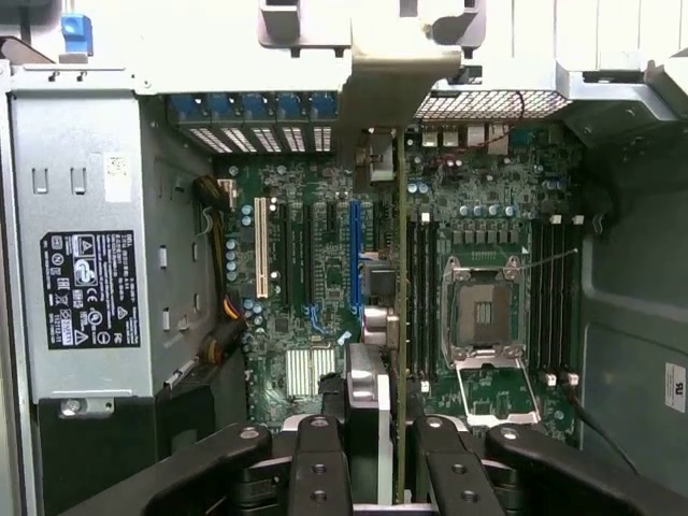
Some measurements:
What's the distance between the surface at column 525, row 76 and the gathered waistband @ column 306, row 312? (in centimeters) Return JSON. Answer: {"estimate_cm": null}
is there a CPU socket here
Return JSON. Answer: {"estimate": true}
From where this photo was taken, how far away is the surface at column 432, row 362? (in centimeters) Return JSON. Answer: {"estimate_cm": 38.3}
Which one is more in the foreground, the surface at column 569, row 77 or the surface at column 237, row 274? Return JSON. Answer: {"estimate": "surface at column 569, row 77"}
